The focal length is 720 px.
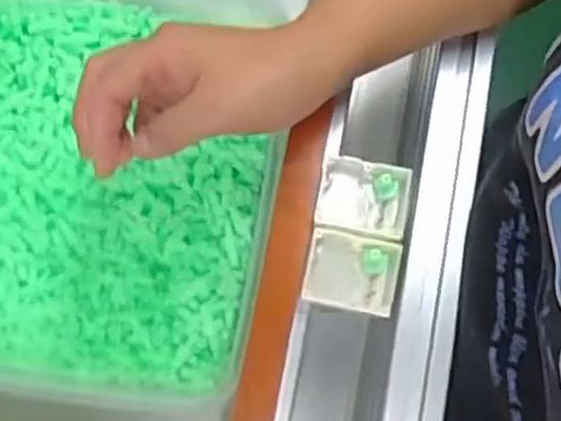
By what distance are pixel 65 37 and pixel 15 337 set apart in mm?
187

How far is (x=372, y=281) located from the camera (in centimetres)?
35.4

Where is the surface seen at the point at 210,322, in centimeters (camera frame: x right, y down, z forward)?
(-4.0, 6.4, 41.8)

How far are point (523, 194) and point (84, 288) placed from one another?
0.268 m

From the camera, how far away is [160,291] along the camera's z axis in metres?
0.447

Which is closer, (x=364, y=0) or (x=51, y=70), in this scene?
(x=364, y=0)

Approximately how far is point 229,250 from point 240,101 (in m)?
0.128

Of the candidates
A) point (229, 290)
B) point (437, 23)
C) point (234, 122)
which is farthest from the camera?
point (229, 290)

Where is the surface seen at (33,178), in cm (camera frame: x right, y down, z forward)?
(-15.4, -2.0, 44.6)

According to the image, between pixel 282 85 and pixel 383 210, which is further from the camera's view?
pixel 383 210

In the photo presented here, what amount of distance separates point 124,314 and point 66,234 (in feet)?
0.207

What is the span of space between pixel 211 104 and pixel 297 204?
0.262 m

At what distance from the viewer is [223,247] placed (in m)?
0.425

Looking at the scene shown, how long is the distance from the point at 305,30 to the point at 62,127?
0.625 feet

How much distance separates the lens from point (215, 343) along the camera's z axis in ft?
1.366

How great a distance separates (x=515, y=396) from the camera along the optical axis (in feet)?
1.012

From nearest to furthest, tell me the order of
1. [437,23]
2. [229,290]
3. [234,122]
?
[234,122]
[437,23]
[229,290]

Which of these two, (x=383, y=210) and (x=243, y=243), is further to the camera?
(x=243, y=243)

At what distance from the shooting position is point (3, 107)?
0.457 m

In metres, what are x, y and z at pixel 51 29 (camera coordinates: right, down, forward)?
(-0.146, -0.116, 0.452)

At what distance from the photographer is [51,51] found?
0.454 metres

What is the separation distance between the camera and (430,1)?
13.90 inches

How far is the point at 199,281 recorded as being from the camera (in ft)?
1.398
